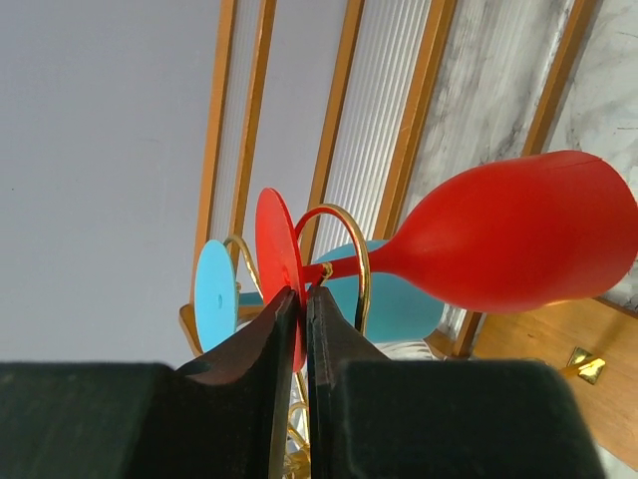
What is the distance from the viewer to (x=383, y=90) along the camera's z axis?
56.5 cm

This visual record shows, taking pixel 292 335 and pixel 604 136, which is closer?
pixel 292 335

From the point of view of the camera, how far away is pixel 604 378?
0.344 metres

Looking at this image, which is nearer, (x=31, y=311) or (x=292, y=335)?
(x=292, y=335)

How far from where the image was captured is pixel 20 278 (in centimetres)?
48.4

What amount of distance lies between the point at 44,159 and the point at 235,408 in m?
0.518

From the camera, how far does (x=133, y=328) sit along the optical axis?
1.949 ft

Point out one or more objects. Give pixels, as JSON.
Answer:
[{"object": "gold-wire wine glass rack", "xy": [363, 273]}, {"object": "red plastic wine glass", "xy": [518, 235]}]

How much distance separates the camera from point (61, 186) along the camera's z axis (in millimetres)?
467

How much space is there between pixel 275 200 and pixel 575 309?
338mm

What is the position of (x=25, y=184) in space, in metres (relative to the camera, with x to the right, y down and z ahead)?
(-0.344, -0.070, 0.447)

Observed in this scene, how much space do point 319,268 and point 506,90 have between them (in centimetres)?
39.4

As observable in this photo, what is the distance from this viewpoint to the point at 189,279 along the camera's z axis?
2.000 ft

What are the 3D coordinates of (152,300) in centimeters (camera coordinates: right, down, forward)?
(-25.9, 8.5, 59.1)

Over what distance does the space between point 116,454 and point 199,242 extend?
40.9 cm

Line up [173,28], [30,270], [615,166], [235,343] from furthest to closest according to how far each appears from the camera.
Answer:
[30,270] → [173,28] → [615,166] → [235,343]

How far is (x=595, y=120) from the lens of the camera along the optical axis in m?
0.364

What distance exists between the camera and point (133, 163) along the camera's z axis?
497 mm
